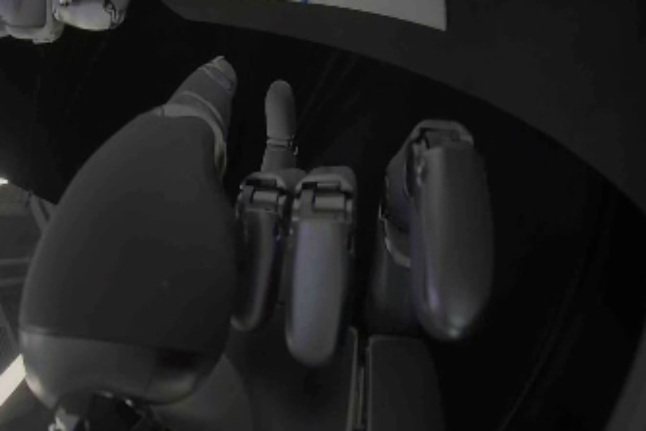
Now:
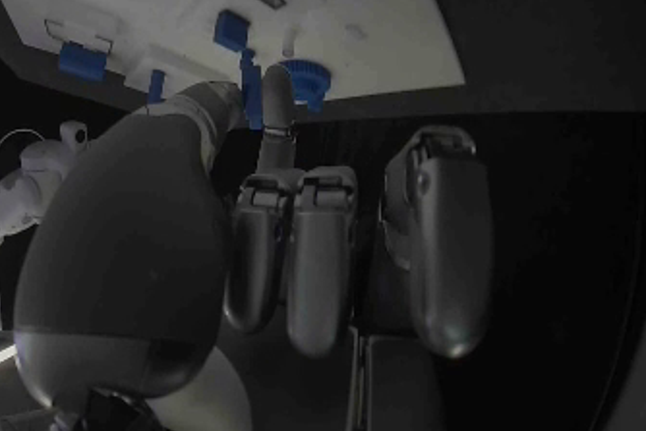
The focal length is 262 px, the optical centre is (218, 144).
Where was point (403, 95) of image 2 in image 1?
[387, 25]
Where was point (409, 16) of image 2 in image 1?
out of view
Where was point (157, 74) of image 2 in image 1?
out of view
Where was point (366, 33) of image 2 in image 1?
out of view
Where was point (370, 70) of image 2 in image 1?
out of view
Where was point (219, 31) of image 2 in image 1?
out of view
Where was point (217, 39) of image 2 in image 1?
out of view
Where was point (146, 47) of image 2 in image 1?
out of view
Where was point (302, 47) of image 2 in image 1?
out of view
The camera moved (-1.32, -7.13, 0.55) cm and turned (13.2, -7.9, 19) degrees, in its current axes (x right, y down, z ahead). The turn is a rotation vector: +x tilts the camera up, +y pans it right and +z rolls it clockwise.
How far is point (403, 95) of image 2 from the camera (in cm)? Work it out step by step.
In image 1: (387, 25)
Lens distortion: too large to triangulate
Estimated depth ≈ 24.4 cm
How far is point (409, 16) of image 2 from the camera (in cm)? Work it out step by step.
In image 1: out of view, so can't triangulate
Estimated depth ≈ 13.3 cm
